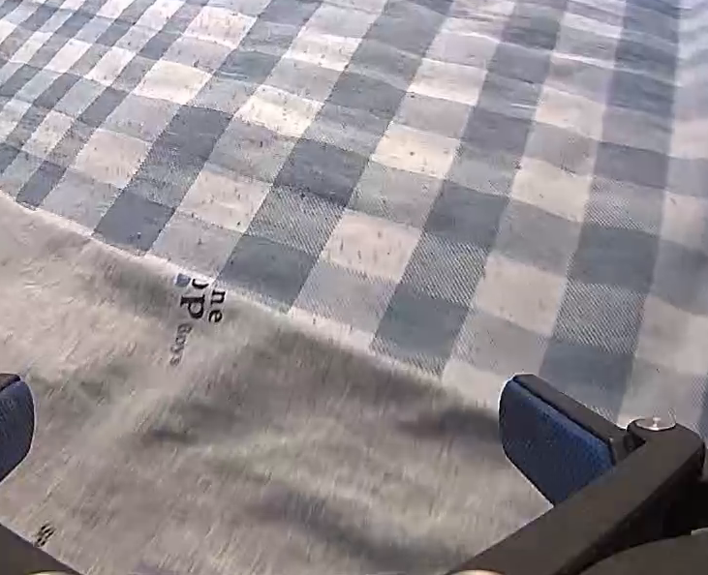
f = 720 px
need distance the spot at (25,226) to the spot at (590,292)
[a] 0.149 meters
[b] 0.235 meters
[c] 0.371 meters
b

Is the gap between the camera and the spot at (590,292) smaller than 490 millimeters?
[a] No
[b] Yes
b

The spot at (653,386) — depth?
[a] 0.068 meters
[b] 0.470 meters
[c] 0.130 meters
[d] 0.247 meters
d

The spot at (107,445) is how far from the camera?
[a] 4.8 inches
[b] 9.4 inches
b

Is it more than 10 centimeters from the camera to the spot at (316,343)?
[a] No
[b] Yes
b

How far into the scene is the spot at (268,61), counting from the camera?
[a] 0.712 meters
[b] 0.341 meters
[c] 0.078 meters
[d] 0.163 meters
b

